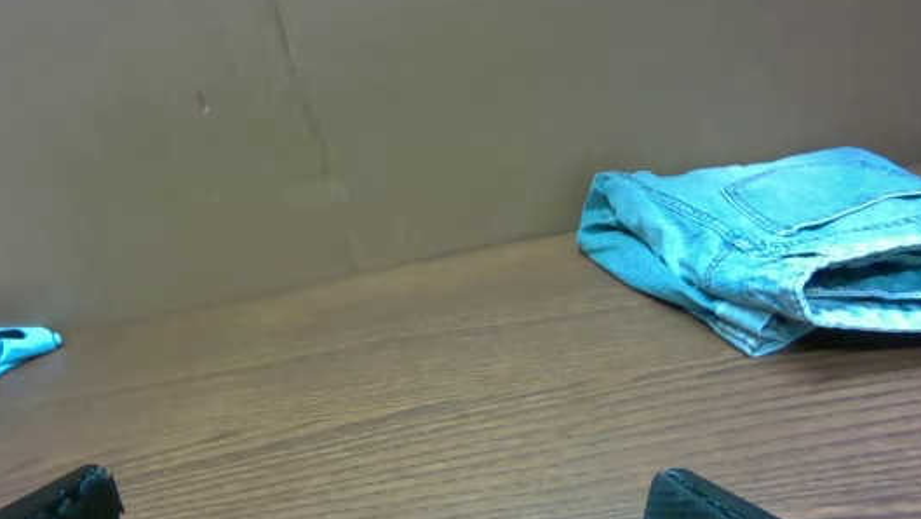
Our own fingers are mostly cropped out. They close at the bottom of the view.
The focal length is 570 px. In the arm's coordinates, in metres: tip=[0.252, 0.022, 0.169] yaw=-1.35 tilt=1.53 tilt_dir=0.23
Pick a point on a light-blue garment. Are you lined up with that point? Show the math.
Light-blue garment: at (836, 256)
Going straight down, the gripper lands: below the image
Error right in the image ~ 0.236 m
Error up in the image ~ 0.226 m
Image right, in the arm's axes = (cos(yaw), sin(yaw)) = (cos(-1.35), sin(-1.35)) = (0.219, -0.976)
Image up, in the arm's axes = (-sin(yaw), cos(yaw)) = (0.976, 0.219)
Move = error right * image right + error up * image up = 0.236 * (0.219, -0.976) + 0.226 * (0.976, 0.219) = (0.272, -0.181) m
Target = tip + move = (0.252, 0.022) + (0.272, -0.181) = (0.524, -0.159) m
Length of the move = sqrt(0.272**2 + (-0.181)**2) = 0.327 m
Lined up (within 0.02 m)? 0.327 >= 0.02, so no
